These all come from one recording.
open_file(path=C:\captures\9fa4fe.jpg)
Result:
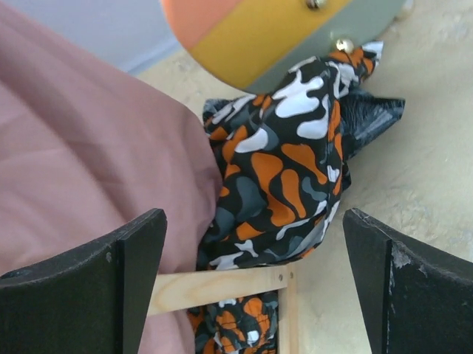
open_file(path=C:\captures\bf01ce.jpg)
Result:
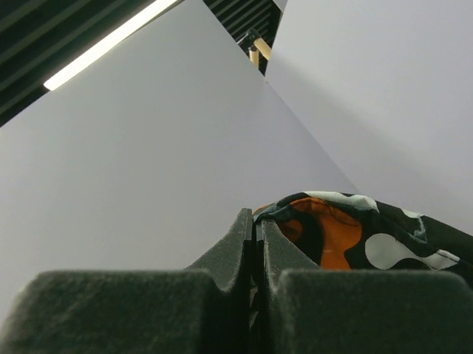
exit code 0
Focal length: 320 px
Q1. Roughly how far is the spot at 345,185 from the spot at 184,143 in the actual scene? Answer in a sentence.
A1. My estimate is 393 millimetres.

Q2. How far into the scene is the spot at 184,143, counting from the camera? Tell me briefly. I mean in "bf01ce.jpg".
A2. 753 millimetres, roughly.

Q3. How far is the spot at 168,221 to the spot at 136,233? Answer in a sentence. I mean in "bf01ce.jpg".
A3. I'd say 74 millimetres.

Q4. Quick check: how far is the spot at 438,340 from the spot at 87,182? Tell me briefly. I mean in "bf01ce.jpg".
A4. Estimated: 791 millimetres.

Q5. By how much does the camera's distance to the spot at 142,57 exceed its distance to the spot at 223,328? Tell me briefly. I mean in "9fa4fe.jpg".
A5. Just about 359 millimetres.

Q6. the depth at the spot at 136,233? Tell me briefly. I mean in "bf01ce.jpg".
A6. Depth: 733 millimetres.

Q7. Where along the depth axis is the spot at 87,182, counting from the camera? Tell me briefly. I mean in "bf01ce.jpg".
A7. Around 738 millimetres.

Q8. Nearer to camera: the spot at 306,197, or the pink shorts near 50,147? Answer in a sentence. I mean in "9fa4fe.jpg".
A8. The pink shorts near 50,147 are closer to the camera.

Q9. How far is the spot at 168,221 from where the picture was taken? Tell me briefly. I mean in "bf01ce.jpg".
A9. Roughly 737 millimetres from the viewpoint.

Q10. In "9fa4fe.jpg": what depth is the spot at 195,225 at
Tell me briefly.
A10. Maybe 254 millimetres.

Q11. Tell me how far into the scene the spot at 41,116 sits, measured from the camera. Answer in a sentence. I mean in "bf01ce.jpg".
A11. It's about 748 millimetres away.

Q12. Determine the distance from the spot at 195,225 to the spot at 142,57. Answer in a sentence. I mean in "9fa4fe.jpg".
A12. It's about 499 millimetres.

